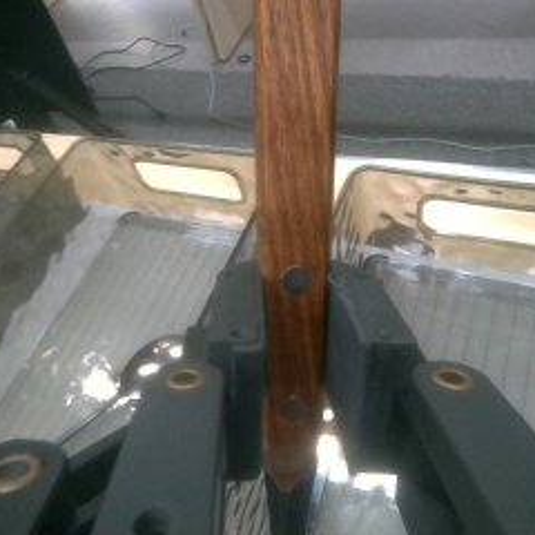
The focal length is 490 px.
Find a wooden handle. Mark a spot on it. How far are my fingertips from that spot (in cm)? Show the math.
Where the fingertips would meet: at (287, 295), depth ≈ 11.2 cm
Wooden handle: at (293, 23), depth ≈ 7.7 cm
Ahead = object depth − fingertip depth = 7.7 − 11.2 = -3.5 cm
Right of the fingertips ≈ -0.2 cm
Down from the fingertips ≈ -4.6 cm
Distance = √(ahead² + right² + down²) = √((-3.5)² + (-0.2)² + (-4.6)²) = 5.8 cm
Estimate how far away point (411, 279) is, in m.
0.296
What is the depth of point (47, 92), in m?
1.400
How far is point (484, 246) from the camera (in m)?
0.268
